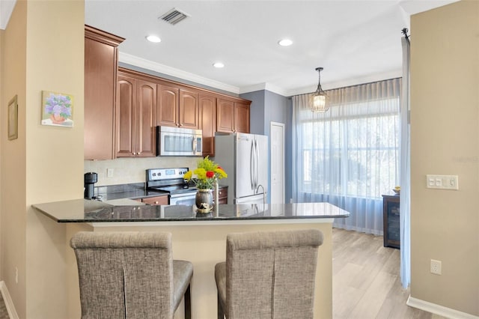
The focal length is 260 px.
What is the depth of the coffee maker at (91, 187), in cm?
287.9
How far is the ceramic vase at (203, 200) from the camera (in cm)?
158.5
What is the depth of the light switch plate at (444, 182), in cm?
220.3
